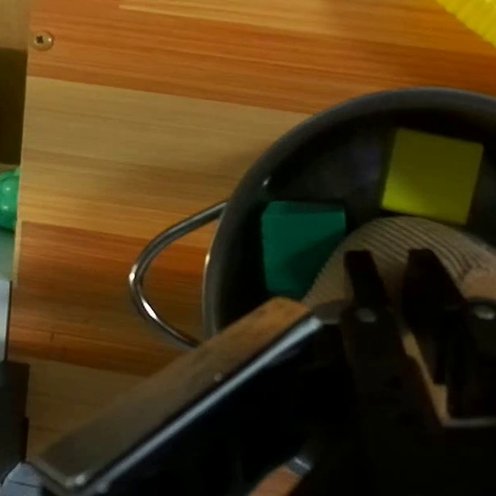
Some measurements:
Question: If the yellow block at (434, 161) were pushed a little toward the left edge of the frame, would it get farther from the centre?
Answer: No

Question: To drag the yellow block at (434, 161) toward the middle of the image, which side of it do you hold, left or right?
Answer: Left

